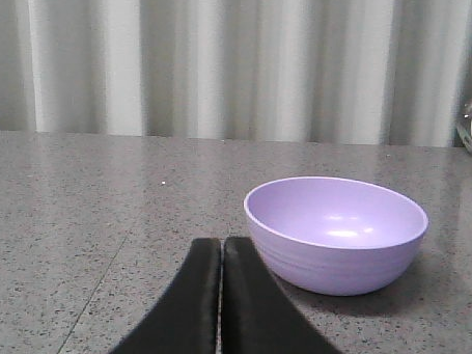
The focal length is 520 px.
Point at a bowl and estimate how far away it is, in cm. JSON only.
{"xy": [335, 236], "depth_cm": 43.6}
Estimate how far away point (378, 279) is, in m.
0.346
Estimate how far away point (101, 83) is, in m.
0.826
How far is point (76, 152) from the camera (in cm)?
72.3
